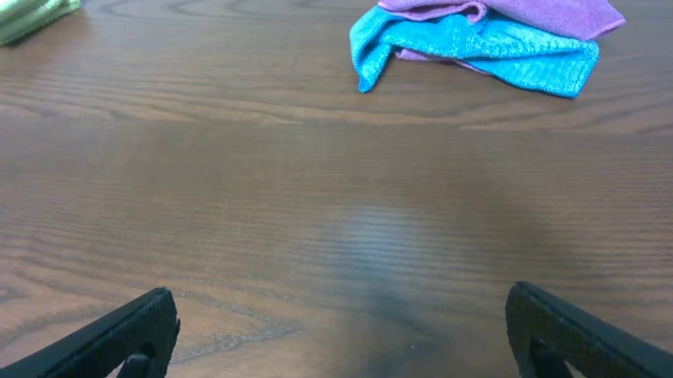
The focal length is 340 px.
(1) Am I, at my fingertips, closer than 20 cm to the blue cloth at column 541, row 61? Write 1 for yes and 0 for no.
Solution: 0
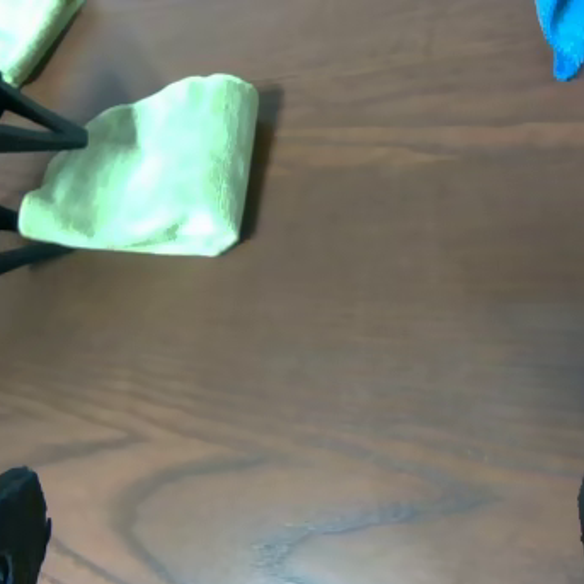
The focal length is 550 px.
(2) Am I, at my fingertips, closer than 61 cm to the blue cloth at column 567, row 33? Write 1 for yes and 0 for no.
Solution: 1
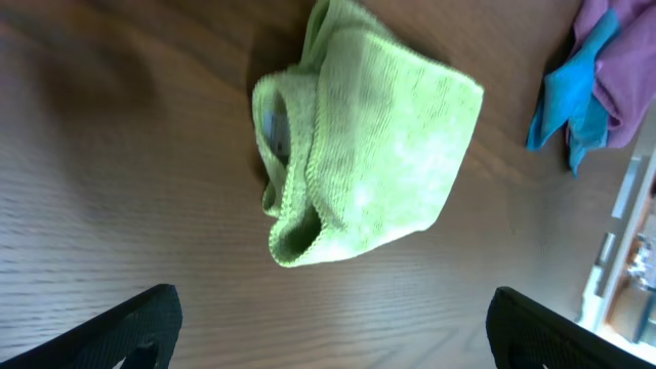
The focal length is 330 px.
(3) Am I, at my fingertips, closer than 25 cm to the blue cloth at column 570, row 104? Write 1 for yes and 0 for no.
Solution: 0
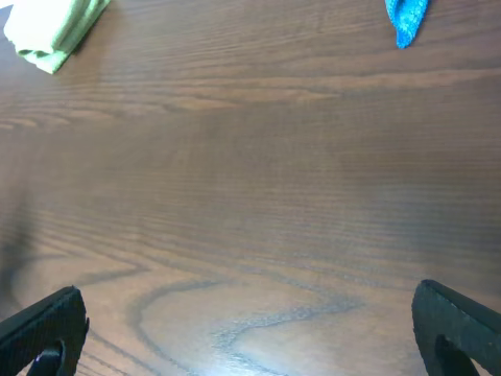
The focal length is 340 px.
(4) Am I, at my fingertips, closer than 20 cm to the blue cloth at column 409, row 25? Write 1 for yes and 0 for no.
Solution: 0
